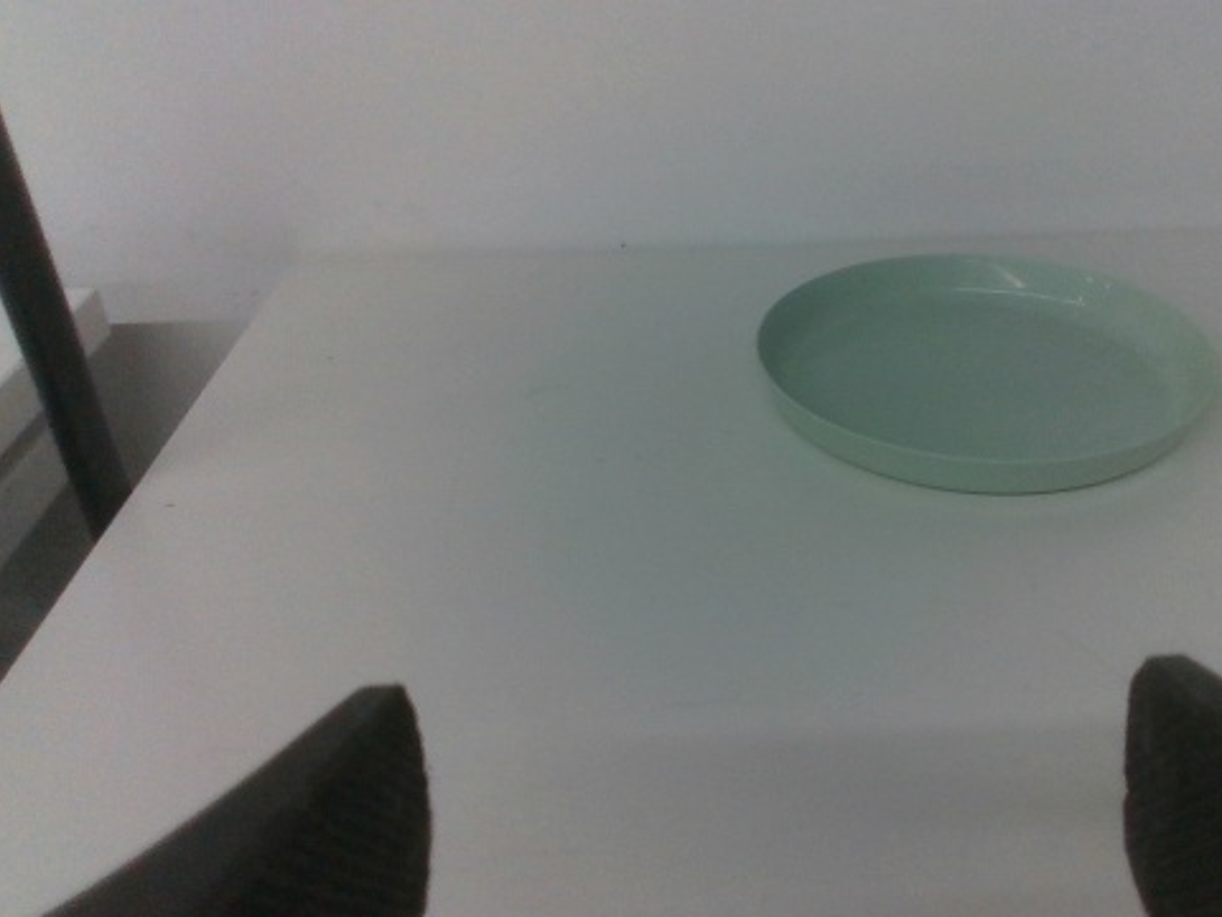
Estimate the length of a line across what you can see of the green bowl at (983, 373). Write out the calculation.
Physical span: about 18.5 cm
Edges: (767, 374), (1215, 374)
Span in pixels = 1215 - 767 = 448 px
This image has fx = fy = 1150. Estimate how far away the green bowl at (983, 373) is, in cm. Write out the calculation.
Depth = focal length * physical span / span in pixels = 1150 * 18.5 / 448 = 47.5 cm
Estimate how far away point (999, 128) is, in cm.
60.7
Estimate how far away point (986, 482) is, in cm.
41.8
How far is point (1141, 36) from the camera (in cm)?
58.6
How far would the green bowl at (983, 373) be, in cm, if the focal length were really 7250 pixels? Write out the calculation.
Depth = focal length * physical span / span in pixels = 7250 * 18.5 / 448 = 299.4 cm
